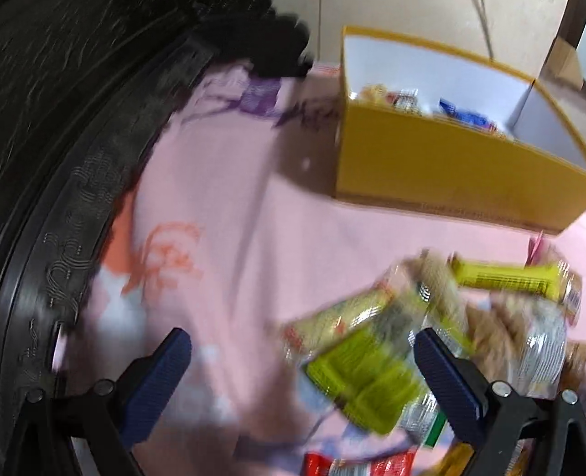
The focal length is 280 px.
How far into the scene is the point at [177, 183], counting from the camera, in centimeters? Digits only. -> 30.6
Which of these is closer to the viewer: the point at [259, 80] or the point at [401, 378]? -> point at [401, 378]
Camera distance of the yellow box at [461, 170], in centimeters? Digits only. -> 21.2
